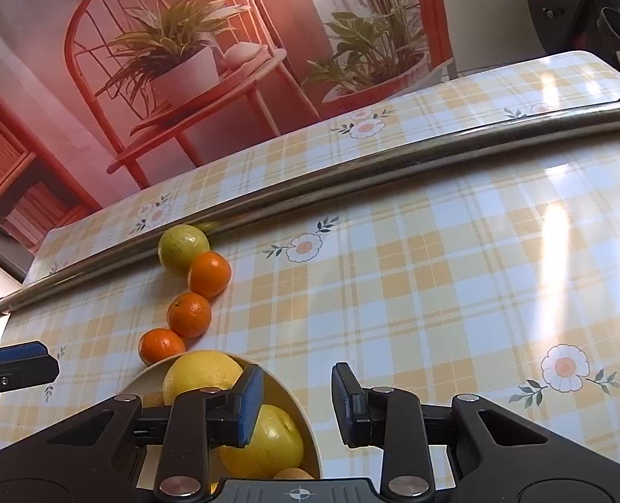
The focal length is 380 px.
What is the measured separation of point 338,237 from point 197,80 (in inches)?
23.08

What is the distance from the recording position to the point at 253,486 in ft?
0.180

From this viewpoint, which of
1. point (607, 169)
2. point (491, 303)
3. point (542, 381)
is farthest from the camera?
point (607, 169)

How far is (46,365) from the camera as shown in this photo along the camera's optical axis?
0.608 ft

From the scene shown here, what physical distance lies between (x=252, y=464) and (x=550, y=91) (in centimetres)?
43.6

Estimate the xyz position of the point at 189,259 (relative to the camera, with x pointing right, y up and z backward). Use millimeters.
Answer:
(-104, -6, -324)

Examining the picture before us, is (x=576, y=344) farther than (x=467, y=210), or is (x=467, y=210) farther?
(x=467, y=210)

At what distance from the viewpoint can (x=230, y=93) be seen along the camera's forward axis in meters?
0.769

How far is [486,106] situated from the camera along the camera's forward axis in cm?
35.2

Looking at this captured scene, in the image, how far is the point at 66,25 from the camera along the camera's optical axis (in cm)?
52.0

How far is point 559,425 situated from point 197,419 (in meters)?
0.190

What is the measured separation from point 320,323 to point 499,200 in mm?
165

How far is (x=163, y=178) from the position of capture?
81.6 cm

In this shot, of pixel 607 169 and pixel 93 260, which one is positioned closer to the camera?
pixel 607 169

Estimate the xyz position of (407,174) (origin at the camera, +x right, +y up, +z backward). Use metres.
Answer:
(0.080, 0.064, -0.312)

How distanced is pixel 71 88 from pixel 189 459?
2.551ft

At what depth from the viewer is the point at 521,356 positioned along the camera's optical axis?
0.197 meters

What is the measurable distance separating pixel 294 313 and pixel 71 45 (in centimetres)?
66.9

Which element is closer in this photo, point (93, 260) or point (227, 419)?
point (227, 419)

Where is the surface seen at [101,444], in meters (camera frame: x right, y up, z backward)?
(-0.040, -0.037, -0.061)

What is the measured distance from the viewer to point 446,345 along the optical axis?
0.221 metres

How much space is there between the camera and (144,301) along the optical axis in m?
0.356

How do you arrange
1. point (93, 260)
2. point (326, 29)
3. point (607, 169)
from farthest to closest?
point (326, 29) → point (93, 260) → point (607, 169)
